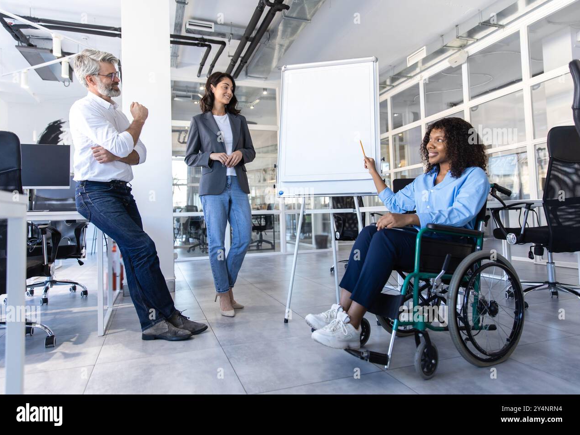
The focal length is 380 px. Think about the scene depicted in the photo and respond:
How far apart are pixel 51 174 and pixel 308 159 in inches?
95.9

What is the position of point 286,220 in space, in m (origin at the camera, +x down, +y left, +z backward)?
(0.05, 0.07, -6.84)

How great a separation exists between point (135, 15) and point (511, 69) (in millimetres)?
5262

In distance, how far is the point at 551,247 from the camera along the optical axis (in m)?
2.62

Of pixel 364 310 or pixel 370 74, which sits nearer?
pixel 364 310

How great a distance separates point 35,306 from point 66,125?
6.29 meters

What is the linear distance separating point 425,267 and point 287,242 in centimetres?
525

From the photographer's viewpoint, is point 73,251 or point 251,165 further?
point 251,165

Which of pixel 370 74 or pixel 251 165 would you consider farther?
pixel 251 165

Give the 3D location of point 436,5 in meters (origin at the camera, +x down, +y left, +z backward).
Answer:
(-2.69, -1.85, -4.79)

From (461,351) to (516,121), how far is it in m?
5.22

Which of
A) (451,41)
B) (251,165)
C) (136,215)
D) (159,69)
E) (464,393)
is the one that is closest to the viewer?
(464,393)

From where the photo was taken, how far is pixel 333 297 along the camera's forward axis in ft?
9.80

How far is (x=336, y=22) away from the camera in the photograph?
5.33m

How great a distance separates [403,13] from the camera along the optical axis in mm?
4972

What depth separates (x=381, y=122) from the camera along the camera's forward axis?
25.0 ft

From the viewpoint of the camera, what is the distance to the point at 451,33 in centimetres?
556

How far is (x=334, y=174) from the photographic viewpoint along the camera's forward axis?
2256mm

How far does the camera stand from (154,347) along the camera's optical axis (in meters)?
1.91

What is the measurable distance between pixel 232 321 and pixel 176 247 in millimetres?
4439

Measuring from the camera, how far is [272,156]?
6804mm

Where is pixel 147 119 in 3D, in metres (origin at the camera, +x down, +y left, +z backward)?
(-0.89, 1.30, -3.42)

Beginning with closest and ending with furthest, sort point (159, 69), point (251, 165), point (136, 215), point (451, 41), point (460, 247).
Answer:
point (460, 247)
point (136, 215)
point (159, 69)
point (451, 41)
point (251, 165)
